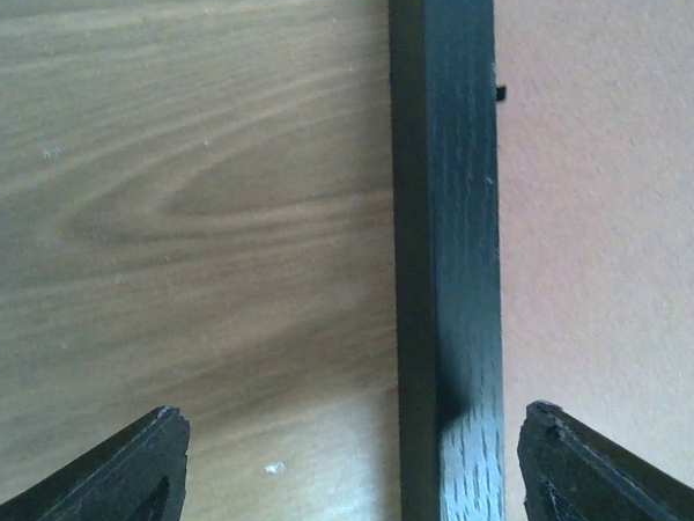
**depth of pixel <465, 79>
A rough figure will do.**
About 4 in.

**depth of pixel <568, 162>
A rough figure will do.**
About 6 in.

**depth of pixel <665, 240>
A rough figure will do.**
About 6 in.

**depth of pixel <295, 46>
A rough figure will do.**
About 5 in.

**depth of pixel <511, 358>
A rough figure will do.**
About 5 in.

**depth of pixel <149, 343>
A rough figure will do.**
About 4 in.

